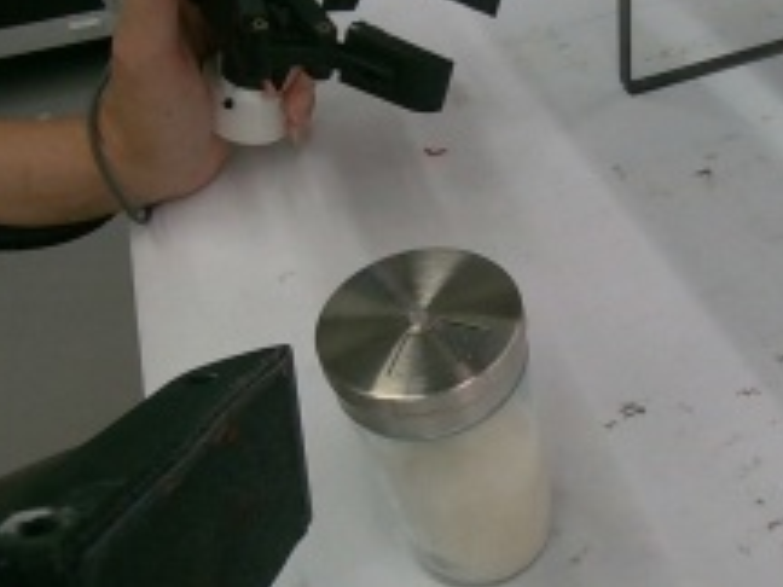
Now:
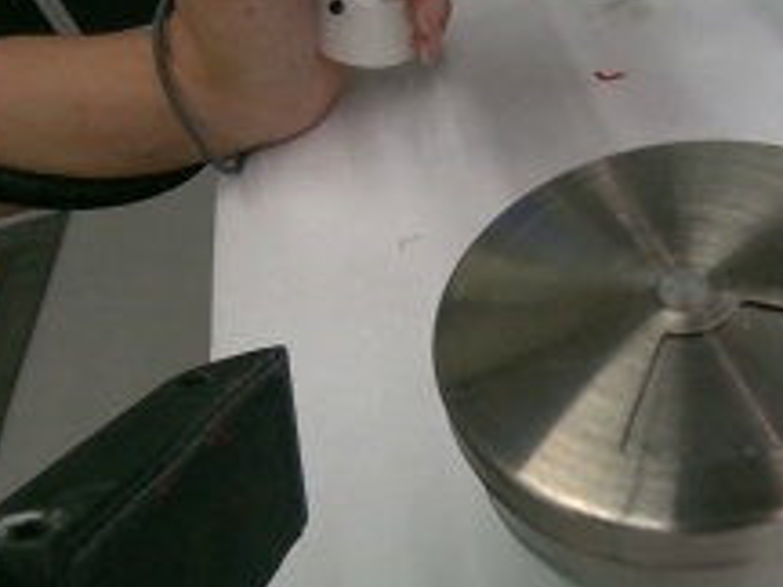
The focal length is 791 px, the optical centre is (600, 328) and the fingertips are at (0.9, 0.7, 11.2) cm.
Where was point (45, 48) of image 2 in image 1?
out of view
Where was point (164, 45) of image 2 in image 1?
[97, 132]
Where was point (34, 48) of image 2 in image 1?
out of view
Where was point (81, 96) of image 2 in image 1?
[26, 166]
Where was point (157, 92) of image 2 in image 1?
[91, 165]
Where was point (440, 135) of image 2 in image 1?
[308, 195]
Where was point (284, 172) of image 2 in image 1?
[186, 222]
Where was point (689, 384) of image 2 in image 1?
[424, 350]
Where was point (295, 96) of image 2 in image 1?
[195, 165]
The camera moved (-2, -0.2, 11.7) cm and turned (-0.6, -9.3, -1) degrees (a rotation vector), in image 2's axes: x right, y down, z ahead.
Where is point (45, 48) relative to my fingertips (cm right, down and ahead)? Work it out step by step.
Same point in image 1: out of view, so can't triangulate
Estimated depth ~ 25.1 cm
Right of the camera ~ -17.8 cm
Down from the camera ~ -9.0 cm
Offset = (right, down, depth) - fingertips = (-17.8, -9.0, 25.1) - (0.9, 0.7, 11.2) = (-18.7, -9.7, 13.9) cm
Would closing now pinch that exact spot? no
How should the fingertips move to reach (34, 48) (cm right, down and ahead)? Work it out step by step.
Same point in image 1: out of view, so can't triangulate
Estimated depth ~ 25.0 cm
Right of the camera ~ -18.1 cm
Down from the camera ~ -9.0 cm
Offset = (right, down, depth) - fingertips = (-18.1, -9.0, 25.0) - (0.9, 0.7, 11.2) = (-19.0, -9.7, 13.8) cm
Would closing now pinch that exact spot? no
